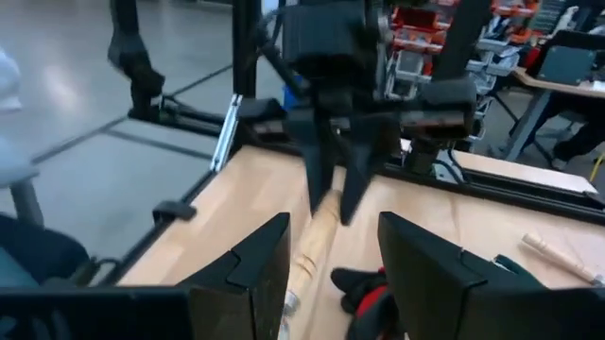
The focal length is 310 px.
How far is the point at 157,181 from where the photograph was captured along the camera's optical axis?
185.2 centimetres

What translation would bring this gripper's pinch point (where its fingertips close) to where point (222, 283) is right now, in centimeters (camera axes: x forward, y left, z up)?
(-5.0, 2.6, -0.3)

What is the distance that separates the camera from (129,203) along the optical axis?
1.673 meters

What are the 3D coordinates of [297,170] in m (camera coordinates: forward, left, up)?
(0.593, 0.015, 0.003)

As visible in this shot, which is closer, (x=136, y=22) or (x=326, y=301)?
(x=326, y=301)

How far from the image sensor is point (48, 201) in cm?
161.0

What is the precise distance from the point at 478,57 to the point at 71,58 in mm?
3960

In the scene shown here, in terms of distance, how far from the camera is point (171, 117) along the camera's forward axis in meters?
0.693

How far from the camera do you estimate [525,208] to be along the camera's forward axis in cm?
56.2

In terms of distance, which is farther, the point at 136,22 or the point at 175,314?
the point at 136,22

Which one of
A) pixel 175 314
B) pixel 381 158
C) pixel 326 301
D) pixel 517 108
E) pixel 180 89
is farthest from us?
pixel 517 108

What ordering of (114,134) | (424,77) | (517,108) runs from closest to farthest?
(424,77)
(114,134)
(517,108)

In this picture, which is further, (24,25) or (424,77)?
(24,25)

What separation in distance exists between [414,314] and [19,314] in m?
0.079

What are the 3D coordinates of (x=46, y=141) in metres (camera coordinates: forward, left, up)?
(2.043, 1.735, 0.207)

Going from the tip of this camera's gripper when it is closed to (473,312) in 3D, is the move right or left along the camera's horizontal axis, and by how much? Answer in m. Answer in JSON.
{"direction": "right", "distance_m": 0.020}

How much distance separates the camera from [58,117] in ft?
7.592

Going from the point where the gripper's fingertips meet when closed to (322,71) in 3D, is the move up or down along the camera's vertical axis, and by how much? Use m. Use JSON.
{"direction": "up", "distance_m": 0.090}

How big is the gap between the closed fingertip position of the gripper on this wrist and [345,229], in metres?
0.372

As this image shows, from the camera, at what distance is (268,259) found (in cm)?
7.1

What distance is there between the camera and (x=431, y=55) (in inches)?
76.07

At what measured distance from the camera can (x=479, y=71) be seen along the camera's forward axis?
184.2cm

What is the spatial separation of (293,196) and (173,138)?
6.658ft

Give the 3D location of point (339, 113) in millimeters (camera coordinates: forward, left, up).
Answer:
(235, -27, 44)

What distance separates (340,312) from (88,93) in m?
3.188

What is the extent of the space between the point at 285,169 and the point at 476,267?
532 millimetres

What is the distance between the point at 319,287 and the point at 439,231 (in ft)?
0.748
